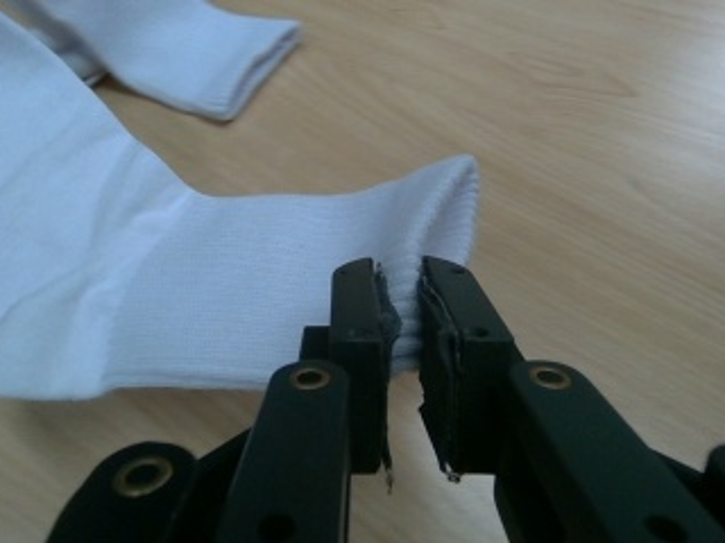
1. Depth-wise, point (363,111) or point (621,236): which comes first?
point (621,236)
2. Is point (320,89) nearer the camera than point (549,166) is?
no
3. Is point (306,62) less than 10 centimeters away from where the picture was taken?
no
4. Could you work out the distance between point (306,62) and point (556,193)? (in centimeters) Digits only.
14
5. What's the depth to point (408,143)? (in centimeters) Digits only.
22
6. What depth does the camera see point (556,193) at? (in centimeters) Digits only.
20
